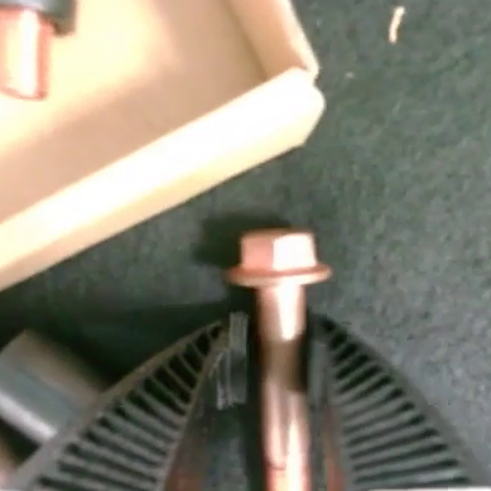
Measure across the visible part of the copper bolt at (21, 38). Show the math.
Actual span ≈ 1.6 cm
Endpoints: (16, 96), (25, 7)
Apparent span = √((25 − 16)² + (96 − 7)²) = 89 px
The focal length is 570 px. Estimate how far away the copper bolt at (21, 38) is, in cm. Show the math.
Depth = focal length × actual span / apparent span = 570 × 1.6 / 89 = 10.2 cm
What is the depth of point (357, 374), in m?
0.099
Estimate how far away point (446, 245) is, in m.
0.121
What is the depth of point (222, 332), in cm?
11.4
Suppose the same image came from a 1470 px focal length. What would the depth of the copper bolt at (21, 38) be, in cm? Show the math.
Depth = focal length × actual span / apparent span = 1470 × 1.6 / 89 = 26.4 cm
